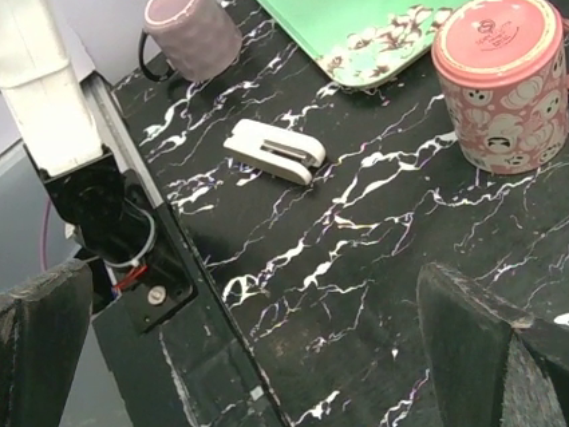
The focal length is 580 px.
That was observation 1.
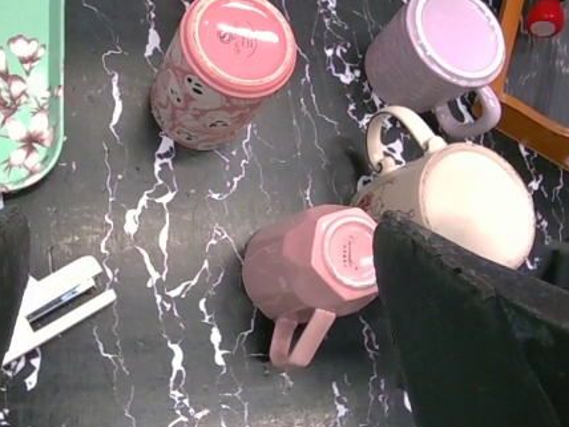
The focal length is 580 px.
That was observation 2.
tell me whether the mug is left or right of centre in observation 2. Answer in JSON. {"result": "right"}
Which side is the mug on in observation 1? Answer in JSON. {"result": "right"}
